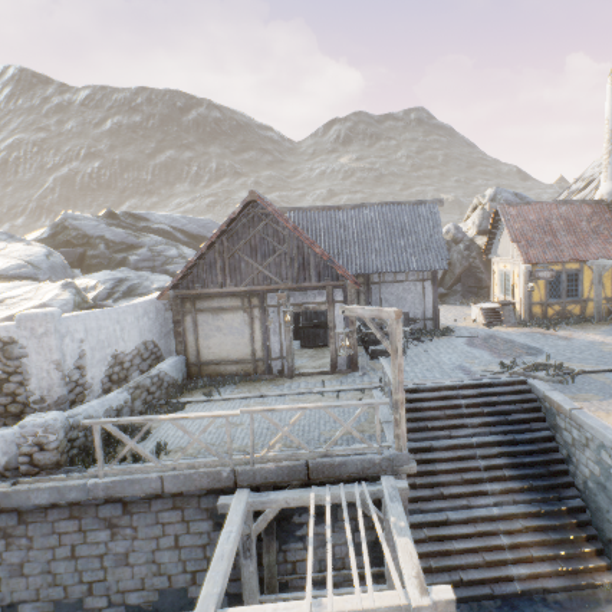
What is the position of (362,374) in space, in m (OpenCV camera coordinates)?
(1.90, 2.21, 14.86)

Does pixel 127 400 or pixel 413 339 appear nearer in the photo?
pixel 127 400

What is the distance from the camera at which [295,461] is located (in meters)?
9.56

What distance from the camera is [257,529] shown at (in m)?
8.92

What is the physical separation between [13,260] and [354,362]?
18.0 metres

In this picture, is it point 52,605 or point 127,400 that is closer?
point 52,605

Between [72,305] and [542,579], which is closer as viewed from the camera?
[542,579]

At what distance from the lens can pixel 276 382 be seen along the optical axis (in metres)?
15.0

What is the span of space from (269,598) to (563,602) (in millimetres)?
6055

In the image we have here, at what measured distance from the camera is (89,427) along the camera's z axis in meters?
11.1

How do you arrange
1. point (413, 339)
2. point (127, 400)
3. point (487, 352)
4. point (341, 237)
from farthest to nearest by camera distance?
point (341, 237) > point (413, 339) > point (487, 352) > point (127, 400)

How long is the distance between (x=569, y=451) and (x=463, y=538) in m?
3.51

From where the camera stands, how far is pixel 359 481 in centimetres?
964

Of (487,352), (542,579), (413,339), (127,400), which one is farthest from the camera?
(413,339)

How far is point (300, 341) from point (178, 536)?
34.1ft

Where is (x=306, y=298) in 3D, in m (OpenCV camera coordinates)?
(0.10, -0.27, 15.16)

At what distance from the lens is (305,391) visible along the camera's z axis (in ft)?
45.1

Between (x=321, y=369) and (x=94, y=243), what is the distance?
21754 millimetres

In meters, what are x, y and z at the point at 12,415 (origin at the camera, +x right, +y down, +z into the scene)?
(-6.29, 2.37, 10.90)

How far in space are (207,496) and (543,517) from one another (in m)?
7.73

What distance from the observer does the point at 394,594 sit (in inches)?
242

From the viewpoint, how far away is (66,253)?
30325 millimetres

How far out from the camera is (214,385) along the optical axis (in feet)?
49.3
